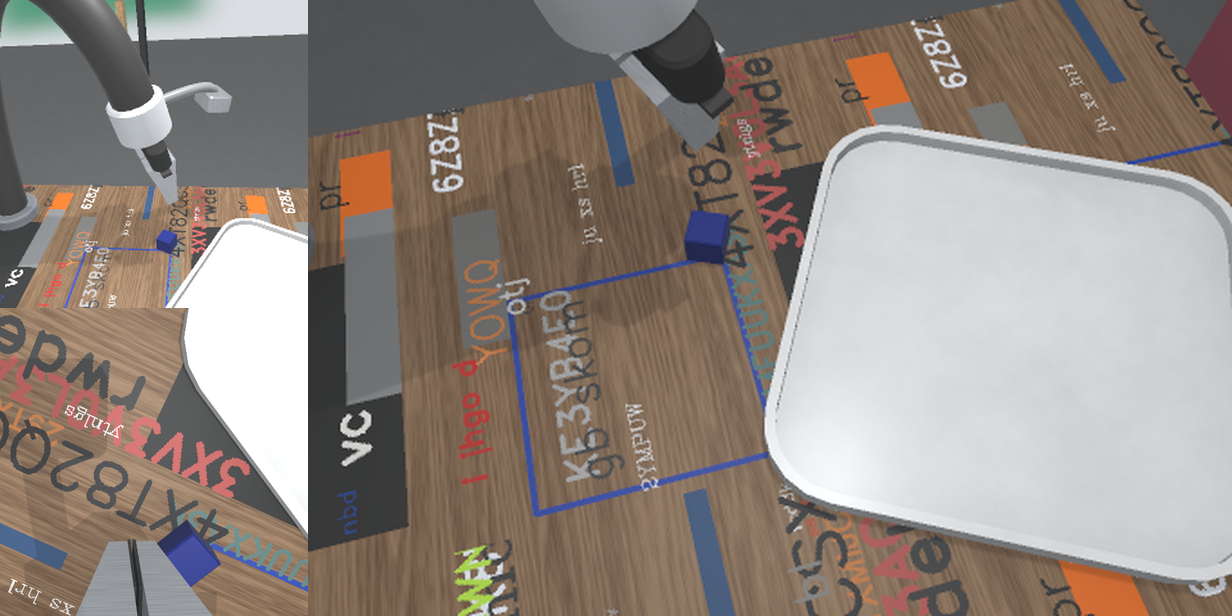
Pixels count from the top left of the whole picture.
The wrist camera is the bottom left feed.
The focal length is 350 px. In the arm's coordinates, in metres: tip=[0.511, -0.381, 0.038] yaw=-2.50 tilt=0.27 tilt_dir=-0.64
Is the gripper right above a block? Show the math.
Block: pixel (189, 553)
Going straight down, the gripper lands at: (130, 509)
Error right in the image ≈ 0.032 m
Error up in the image ≈ -0.018 m
Image right, in the arm's axes = (cos(yaw), sin(yaw)) = (cos(-2.50), sin(-2.50)) = (-0.801, -0.598)
Image up, in the arm's axes = (-sin(yaw), cos(yaw)) = (0.598, -0.801)
Move = error right · image right + error up · image up = 0.032 · (-0.801, -0.598) + (-0.018) · (0.598, -0.801) = (-0.036, -0.005) m
New position = tip + move = (0.511, -0.381) + (-0.036, -0.005) = (0.475, -0.386) m
Distance to move = √((-0.036)² + (-0.005)²) = 0.036 m
Lined up (within 0.02 m)? 0.036 ≥ 0.02, so no
